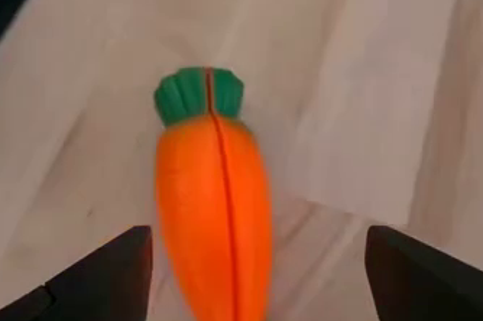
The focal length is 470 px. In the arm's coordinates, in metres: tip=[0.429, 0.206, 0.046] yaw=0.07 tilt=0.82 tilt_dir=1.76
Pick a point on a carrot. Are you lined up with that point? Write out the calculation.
Carrot: at (214, 240)
Where the gripper would land if lowered straight down: (271, 275)
Gap right in the image ≈ -0.015 m
Gap up in the image ≈ 0.008 m
Image right, in the arm's axes = (cos(yaw), sin(yaw)) = (cos(0.07), sin(0.07)) = (0.998, 0.070)
Image up, in the arm's axes = (-sin(yaw), cos(yaw)) = (-0.070, 0.998)
Move = gap right * image right + gap up * image up = -0.015 * (0.998, 0.070) + 0.008 * (-0.070, 0.998) = (-0.016, 0.007) m
Target = tip + move = (0.429, 0.206) + (-0.016, 0.007) = (0.413, 0.213) m
Distance to move = sqrt((-0.016)^2 + 0.007^2) = 0.017 m
Lined up (within 0.02 m)? 0.017 < 0.02, so yes
